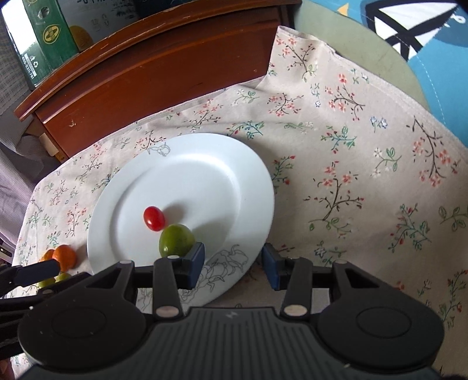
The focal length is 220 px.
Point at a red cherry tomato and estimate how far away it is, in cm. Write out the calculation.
Pixel: (153, 217)
Opposite edges: (150, 206), (158, 231)
Apparent size = √((158 − 150)² + (231 − 206)²) = 26 px
True size ≈ 2.4 cm
Distance from the camera = focal length × true size / apparent size = 220 × 2.4 / 26 = 20.3 cm
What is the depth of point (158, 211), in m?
0.19
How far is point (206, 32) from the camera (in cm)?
23.3
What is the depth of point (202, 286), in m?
0.15
